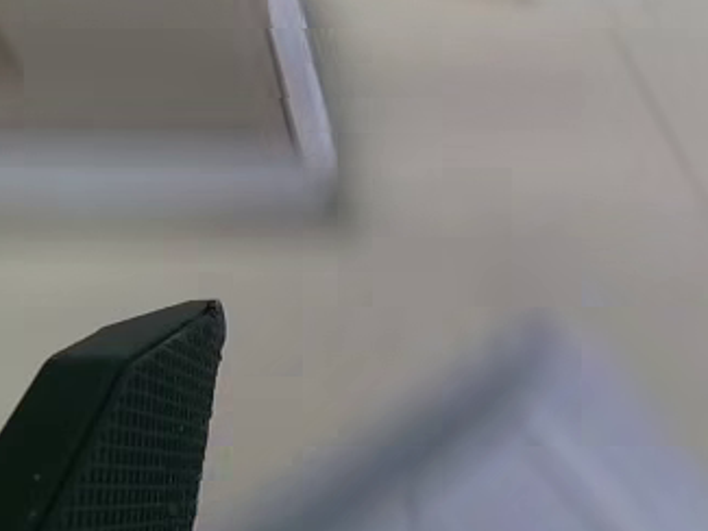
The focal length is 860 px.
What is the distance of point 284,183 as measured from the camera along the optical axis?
235 mm

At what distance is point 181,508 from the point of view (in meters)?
0.089

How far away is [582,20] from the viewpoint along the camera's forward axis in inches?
12.99

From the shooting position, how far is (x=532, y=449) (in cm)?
21.9

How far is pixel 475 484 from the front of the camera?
0.687 feet

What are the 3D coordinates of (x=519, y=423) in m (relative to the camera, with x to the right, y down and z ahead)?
(0.043, 0.041, 0.222)

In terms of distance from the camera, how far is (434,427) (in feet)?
0.701

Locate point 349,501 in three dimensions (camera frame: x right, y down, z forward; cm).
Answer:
(-0.1, 5.4, 19.6)

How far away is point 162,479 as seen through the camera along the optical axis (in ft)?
0.270

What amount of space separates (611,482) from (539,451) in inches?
0.86

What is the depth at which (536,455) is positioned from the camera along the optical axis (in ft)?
0.717

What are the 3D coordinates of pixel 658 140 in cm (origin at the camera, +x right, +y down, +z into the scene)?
(11.2, -4.6, 30.6)

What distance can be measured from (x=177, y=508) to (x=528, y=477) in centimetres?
14.6

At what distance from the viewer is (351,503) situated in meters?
0.196
